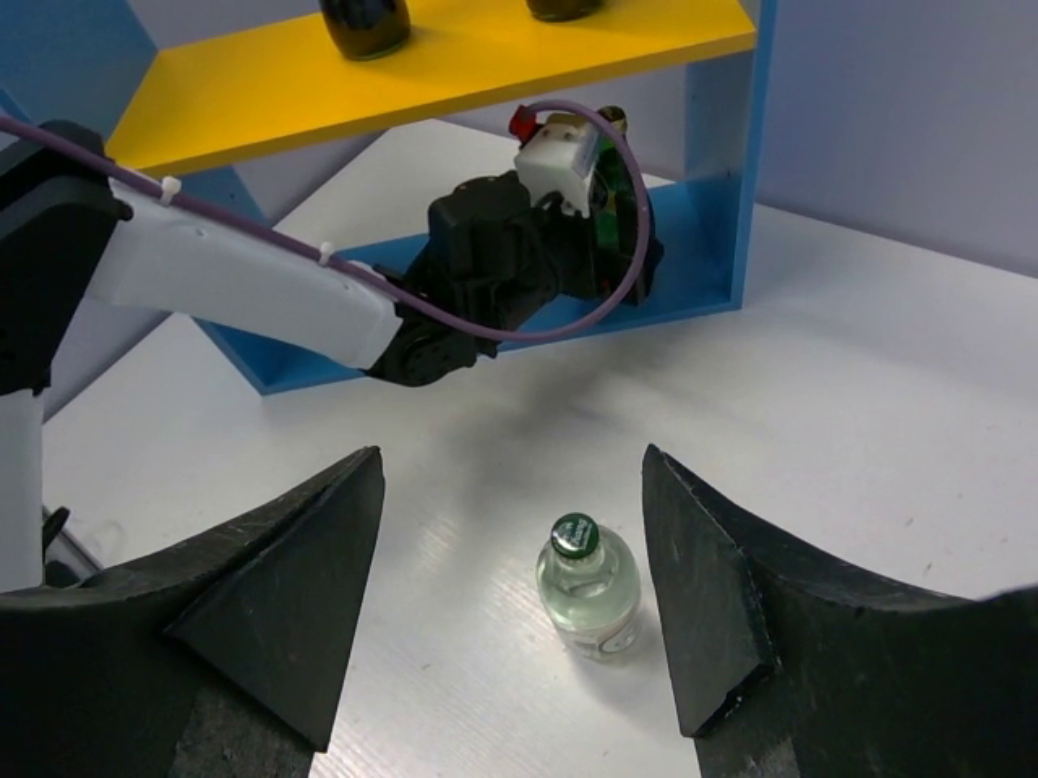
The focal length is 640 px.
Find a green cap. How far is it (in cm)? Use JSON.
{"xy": [574, 534], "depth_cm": 34.9}
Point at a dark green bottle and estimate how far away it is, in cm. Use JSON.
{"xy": [368, 28], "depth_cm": 47.8}
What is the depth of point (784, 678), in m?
0.063
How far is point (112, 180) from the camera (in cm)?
31.5
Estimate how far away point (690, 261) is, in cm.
67.2
